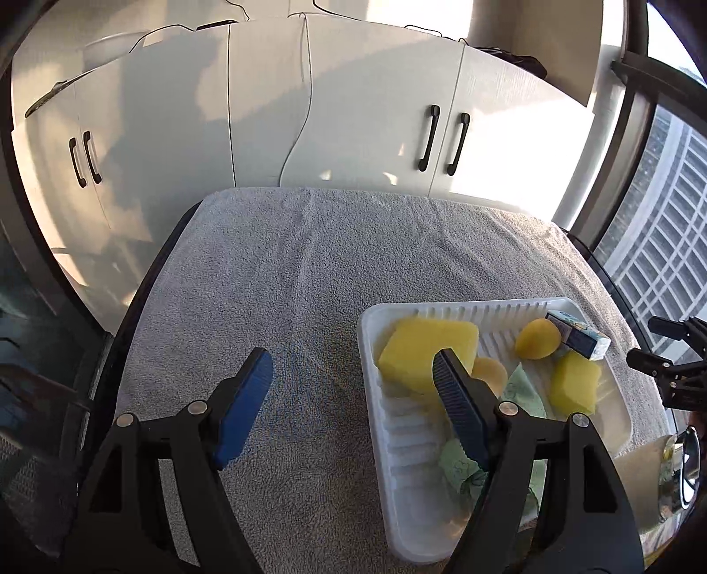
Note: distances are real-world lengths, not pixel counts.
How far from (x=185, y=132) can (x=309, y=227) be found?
323 mm

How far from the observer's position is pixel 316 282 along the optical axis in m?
0.273

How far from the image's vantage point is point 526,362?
0.730ft

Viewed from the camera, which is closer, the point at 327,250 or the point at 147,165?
the point at 327,250

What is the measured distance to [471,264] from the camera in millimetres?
320

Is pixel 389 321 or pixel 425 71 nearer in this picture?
pixel 389 321

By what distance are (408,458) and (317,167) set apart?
46.0 centimetres

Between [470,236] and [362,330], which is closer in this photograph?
[362,330]

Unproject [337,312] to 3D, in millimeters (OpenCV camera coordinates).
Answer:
(-13, 27, 249)

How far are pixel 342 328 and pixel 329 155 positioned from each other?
0.340 m

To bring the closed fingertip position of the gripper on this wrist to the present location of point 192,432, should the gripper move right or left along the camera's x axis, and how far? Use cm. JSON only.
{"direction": "left", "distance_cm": 4.5}

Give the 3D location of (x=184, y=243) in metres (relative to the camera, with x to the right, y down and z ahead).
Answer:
(-0.208, -0.049, 0.294)

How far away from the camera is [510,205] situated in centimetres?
54.7

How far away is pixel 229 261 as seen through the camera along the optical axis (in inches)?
10.97

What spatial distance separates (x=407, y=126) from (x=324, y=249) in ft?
0.939

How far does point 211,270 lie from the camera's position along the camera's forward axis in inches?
10.50

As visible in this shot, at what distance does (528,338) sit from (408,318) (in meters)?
0.122

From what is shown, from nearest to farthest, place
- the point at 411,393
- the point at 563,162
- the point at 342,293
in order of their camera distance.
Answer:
the point at 411,393 → the point at 342,293 → the point at 563,162

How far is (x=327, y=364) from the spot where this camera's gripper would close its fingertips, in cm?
8.8

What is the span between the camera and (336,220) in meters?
0.354

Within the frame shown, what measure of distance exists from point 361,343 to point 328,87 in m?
0.394

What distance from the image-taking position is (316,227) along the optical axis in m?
0.338

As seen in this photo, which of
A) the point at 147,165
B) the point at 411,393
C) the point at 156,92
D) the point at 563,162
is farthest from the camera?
the point at 563,162

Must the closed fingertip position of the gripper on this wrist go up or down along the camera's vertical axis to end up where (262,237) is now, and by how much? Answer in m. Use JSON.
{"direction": "up", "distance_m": 0.089}

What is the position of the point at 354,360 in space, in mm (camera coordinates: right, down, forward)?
(3, 63, 217)

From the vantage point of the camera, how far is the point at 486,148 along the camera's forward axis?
445mm

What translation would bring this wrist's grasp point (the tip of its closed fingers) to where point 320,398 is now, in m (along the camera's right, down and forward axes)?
(-0.023, 0.051, 0.059)
